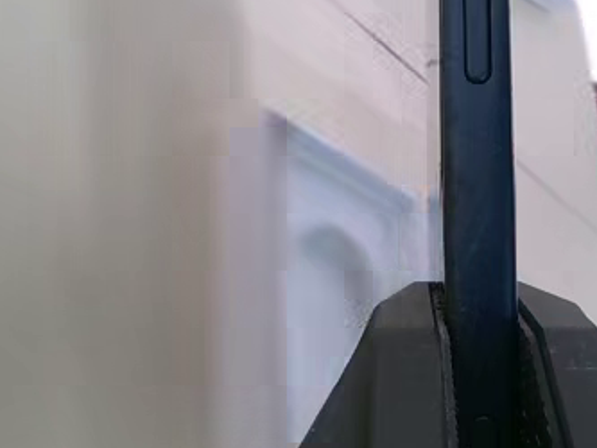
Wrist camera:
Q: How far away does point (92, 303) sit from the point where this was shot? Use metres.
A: ~0.168 m
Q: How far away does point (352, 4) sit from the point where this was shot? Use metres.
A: ~0.319 m
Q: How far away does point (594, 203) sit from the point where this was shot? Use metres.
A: ~0.704 m
